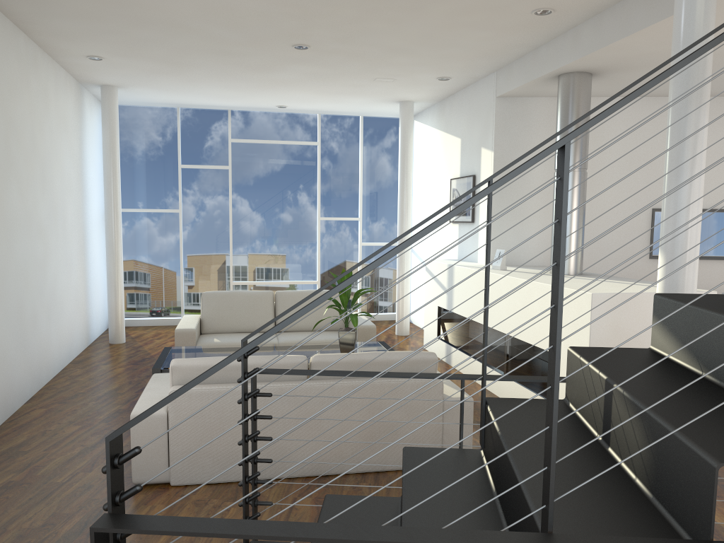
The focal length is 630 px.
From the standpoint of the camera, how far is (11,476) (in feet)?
9.57

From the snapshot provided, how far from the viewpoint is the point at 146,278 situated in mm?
6994

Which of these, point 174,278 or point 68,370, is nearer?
point 68,370

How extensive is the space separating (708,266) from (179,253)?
17.2 ft

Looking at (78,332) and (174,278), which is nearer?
(78,332)

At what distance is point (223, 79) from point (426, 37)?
210 centimetres

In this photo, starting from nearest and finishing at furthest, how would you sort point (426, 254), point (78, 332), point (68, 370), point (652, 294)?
point (652, 294)
point (68, 370)
point (78, 332)
point (426, 254)

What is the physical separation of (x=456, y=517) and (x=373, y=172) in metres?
6.21

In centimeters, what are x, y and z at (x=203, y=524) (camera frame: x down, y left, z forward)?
(38, 26, 102)

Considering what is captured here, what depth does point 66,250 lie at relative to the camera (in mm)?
5145

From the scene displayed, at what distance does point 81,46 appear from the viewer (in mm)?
4433

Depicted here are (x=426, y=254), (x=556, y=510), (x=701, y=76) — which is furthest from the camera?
(x=426, y=254)

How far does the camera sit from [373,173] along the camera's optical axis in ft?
24.3

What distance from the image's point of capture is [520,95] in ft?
16.3

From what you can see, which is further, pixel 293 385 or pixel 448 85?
pixel 448 85

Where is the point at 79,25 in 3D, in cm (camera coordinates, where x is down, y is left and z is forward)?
(-165, 178, 395)

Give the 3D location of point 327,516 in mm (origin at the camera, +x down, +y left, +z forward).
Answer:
(675, 101, 1850)

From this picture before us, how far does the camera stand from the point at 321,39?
13.8 ft

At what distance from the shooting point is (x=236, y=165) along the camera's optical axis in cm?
707

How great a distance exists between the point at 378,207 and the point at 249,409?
16.1 feet

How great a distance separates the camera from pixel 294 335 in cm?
526

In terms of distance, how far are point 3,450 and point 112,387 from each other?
1.22 m

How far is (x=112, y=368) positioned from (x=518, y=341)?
3184 millimetres
